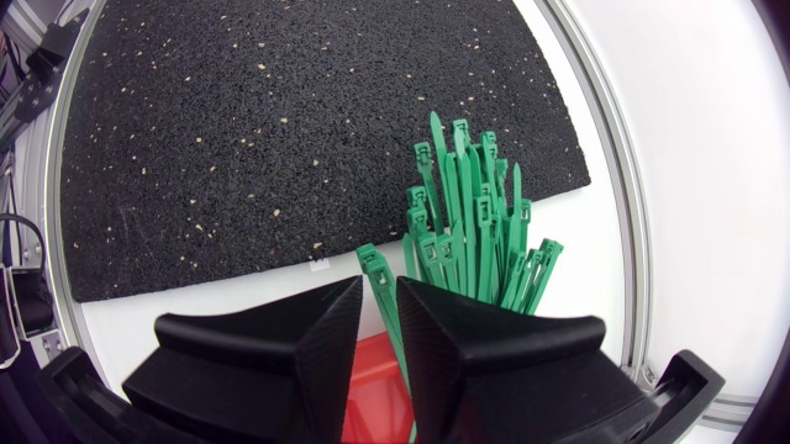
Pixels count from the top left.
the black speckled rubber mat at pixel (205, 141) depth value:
18.4 centimetres
